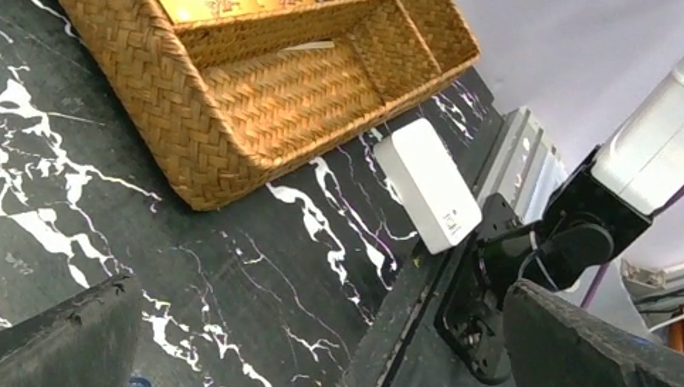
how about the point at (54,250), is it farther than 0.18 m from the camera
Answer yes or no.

yes

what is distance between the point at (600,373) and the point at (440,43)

about 0.507 m

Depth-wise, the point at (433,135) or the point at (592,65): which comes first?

the point at (433,135)

